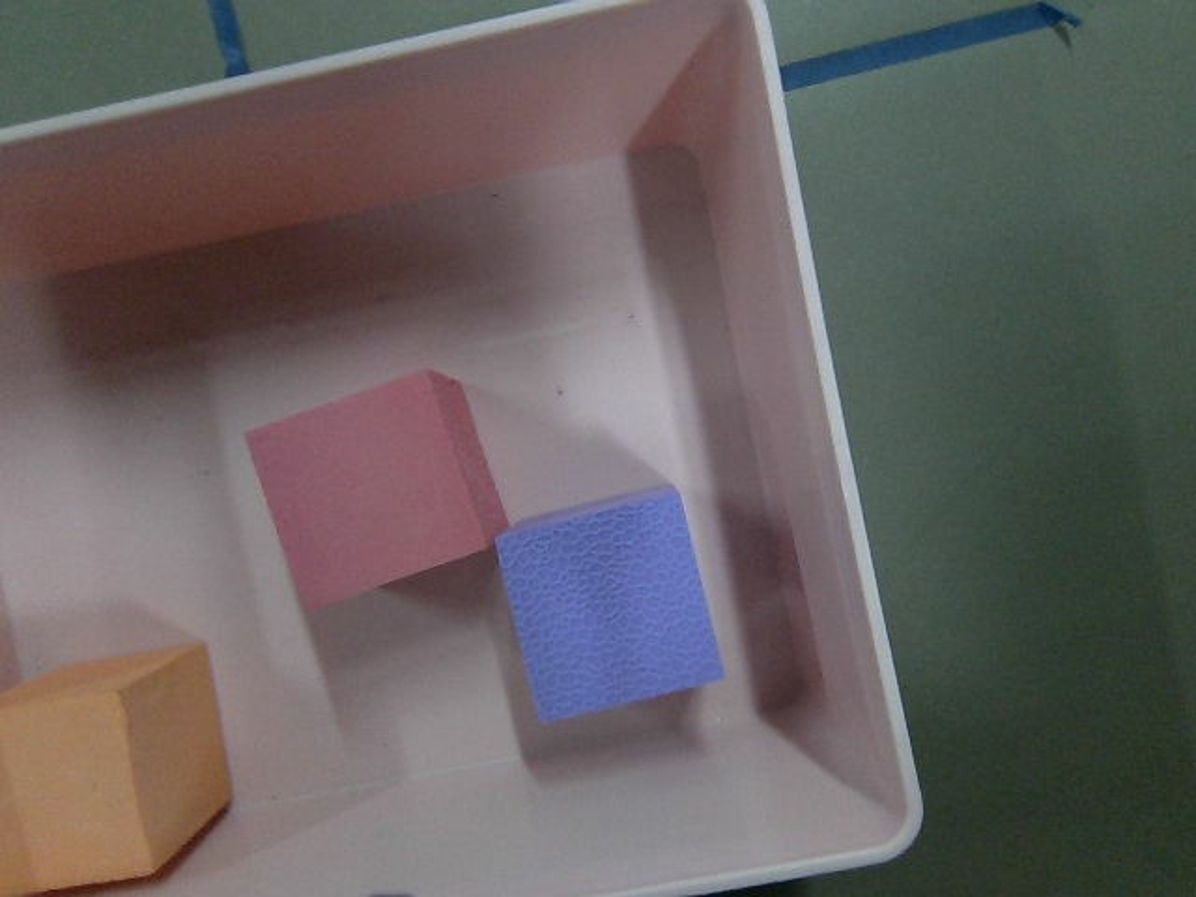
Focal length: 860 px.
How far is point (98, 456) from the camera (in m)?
0.341
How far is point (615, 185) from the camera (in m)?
0.333
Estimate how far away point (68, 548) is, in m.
0.342
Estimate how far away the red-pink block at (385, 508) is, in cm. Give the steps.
Actual size ≈ 6.0 cm
Edge pixels: (347, 396), (409, 575)
Size in the image = √((409 - 347)² + (575 - 396)²) = 189 px
Depth = focal length · actual size / size in the image = 860 · 6.0 / 189 = 27.3 cm
